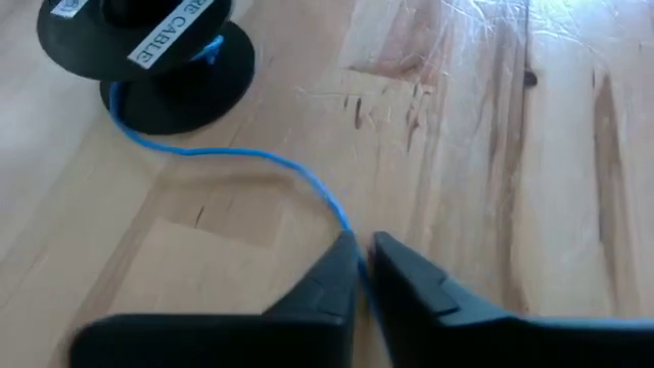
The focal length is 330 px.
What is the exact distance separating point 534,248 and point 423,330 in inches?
2.73

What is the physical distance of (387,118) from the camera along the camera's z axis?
12.5 centimetres

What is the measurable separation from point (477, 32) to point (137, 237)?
15.4cm

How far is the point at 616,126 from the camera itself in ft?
0.39

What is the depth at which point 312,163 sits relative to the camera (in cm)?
11.9

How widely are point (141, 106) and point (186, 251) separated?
6.2 cm

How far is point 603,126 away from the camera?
11.9 centimetres

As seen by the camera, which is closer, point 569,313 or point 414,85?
point 569,313

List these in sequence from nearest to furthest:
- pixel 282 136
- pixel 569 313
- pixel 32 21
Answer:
pixel 569 313 → pixel 282 136 → pixel 32 21

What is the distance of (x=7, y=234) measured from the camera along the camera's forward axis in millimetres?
114

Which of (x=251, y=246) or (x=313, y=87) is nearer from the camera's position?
(x=251, y=246)

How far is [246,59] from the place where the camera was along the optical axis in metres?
0.14

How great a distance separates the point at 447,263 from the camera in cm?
10.4

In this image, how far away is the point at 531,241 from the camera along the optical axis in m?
0.10

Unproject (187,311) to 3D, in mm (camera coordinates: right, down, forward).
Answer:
(-44, 38, 102)

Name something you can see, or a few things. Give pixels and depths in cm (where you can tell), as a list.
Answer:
- thin blue cord (262, 154)
- wooden table (491, 133): 12.0 cm

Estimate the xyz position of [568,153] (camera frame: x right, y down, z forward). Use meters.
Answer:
(0.084, -0.012, 0.116)
